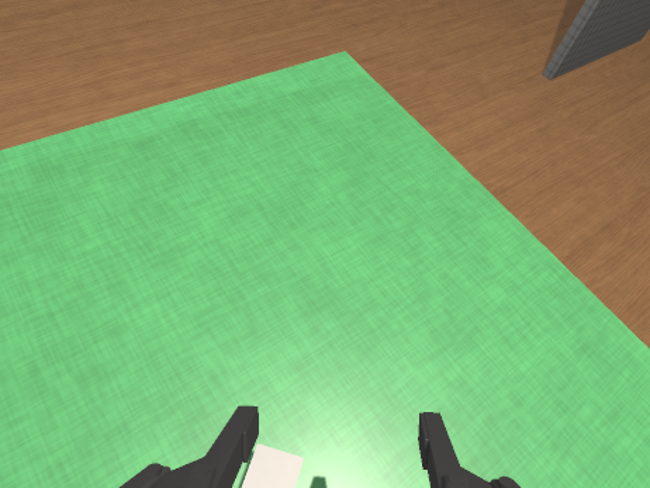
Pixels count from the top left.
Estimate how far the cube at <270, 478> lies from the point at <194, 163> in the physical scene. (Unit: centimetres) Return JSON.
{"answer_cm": 32.4}
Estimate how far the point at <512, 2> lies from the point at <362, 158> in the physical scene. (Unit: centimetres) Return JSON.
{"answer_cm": 231.4}
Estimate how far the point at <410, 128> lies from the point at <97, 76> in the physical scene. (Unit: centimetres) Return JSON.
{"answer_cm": 140.8}
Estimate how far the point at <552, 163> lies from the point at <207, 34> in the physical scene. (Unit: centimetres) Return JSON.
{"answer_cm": 141.7}
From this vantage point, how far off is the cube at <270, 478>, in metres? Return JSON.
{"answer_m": 0.302}
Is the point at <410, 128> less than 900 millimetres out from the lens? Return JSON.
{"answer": true}
